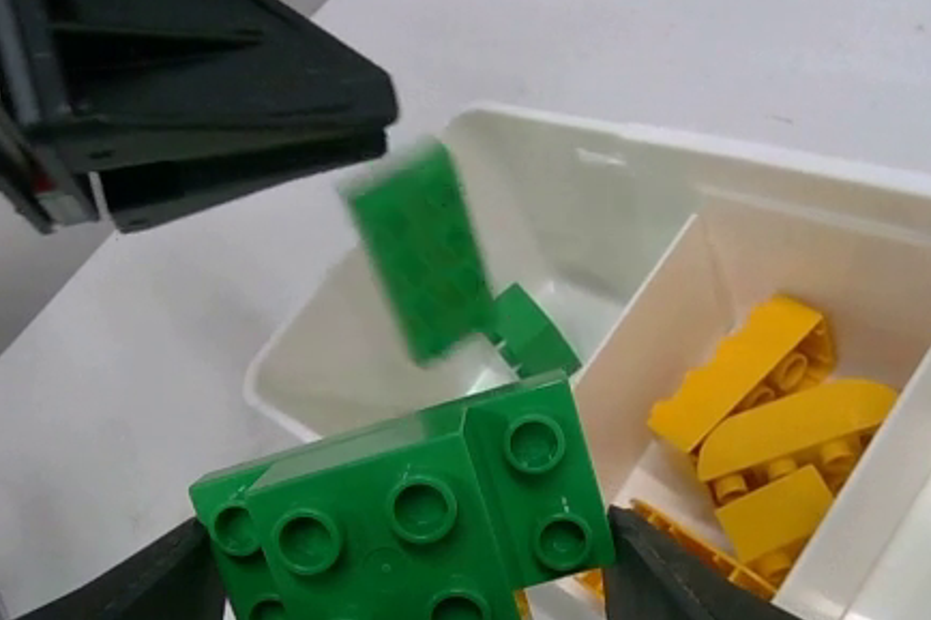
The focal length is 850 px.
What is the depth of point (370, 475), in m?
0.114
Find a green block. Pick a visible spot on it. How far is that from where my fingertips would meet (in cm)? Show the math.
Where the fingertips would meet: pixel (416, 534), depth ~ 14.9 cm
Green block: pixel (410, 215), depth ~ 20.5 cm
Forward = object depth - fingertip depth = 20.5 - 14.9 = 5.6 cm
Right of the fingertips ~ -0.3 cm
Down from the fingertips ~ -7.0 cm
Straight-line distance = sqrt(forward**2 + right**2 + down**2) = sqrt(5.6**2 + (-0.3)**2 + (-7.0)**2) = 9.0 cm
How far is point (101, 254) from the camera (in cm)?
59.9
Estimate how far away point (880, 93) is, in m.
0.344
